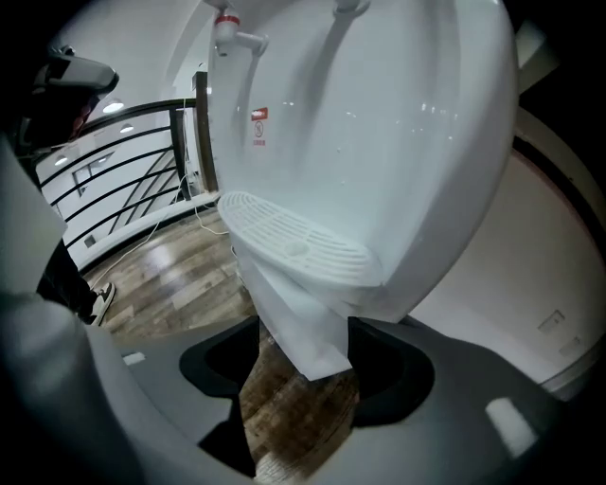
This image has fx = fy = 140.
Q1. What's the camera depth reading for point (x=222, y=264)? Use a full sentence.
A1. The range from the camera to point (x=222, y=264) is 70.1 cm.

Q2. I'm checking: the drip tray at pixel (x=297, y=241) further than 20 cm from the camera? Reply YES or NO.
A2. NO

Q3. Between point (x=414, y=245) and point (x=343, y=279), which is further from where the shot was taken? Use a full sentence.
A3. Checking point (x=343, y=279) against point (x=414, y=245), the farther from the camera turns out to be point (x=343, y=279).

